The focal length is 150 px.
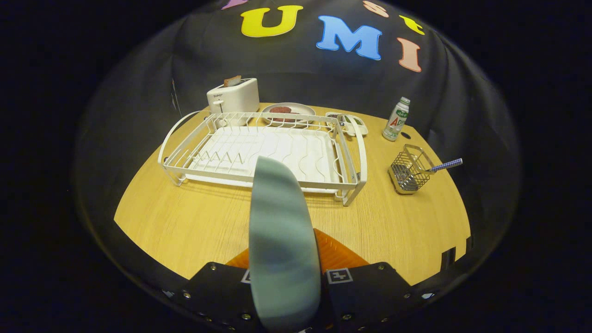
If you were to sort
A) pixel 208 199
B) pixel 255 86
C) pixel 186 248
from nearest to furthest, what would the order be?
pixel 186 248 → pixel 208 199 → pixel 255 86

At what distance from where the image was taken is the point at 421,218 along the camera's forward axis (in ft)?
0.810

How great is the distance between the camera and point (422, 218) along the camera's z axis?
0.245 metres

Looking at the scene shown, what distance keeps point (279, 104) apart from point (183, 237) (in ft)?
2.007

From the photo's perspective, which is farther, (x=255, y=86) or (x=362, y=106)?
(x=362, y=106)

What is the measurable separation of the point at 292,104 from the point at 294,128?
0.210 meters

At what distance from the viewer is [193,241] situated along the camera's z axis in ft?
0.600

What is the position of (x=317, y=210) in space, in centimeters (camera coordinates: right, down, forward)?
(3.2, 7.7, 26.2)

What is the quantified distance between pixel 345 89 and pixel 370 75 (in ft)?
0.597

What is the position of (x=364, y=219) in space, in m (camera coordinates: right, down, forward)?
(0.120, 0.101, 0.250)

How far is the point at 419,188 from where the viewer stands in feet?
1.013

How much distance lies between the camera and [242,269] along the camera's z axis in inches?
2.59

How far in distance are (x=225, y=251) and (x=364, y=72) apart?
3.101ft

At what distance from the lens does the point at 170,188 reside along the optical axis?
258 millimetres

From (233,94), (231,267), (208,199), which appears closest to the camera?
(231,267)

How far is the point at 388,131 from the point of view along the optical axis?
469mm

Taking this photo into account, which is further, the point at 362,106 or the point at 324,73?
the point at 362,106

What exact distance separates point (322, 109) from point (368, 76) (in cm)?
35.9

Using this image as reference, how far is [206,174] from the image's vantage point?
23.2cm

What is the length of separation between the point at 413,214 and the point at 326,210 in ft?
0.677

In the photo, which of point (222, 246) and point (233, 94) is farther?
point (233, 94)

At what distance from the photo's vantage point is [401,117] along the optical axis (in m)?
0.399

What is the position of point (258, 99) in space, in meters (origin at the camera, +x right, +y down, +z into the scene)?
(-0.165, -0.331, 0.521)
